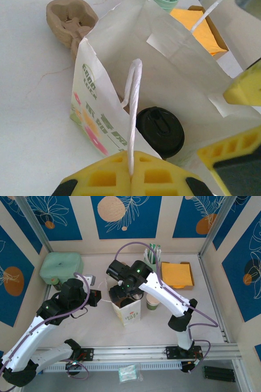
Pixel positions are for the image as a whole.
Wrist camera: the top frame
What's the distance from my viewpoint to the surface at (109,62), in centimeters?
29.2 cm
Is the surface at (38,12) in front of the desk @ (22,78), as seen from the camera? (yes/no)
no
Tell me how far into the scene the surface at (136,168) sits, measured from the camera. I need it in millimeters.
72 mm
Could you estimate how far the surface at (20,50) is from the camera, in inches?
15.7 in
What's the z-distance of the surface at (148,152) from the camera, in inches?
6.6 in
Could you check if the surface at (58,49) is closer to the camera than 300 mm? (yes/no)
no
